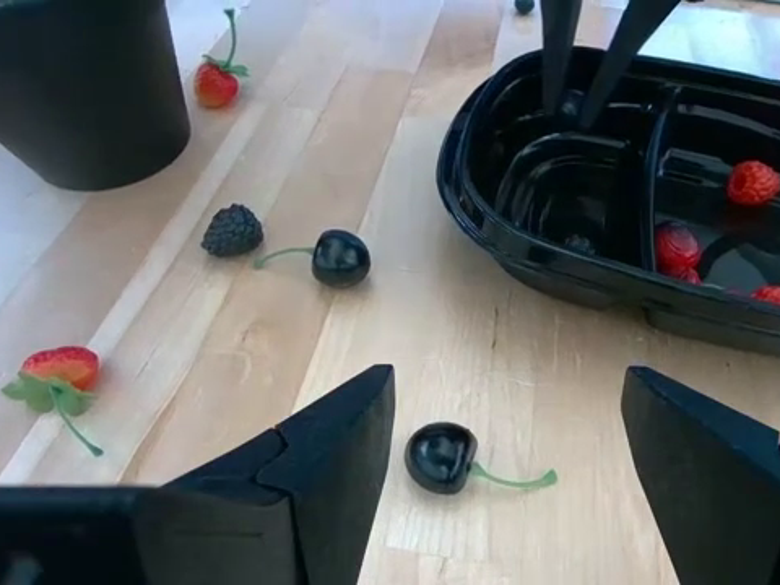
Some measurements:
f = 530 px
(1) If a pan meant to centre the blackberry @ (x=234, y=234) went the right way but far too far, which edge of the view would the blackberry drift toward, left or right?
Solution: Right
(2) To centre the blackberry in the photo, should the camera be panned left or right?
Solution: Left
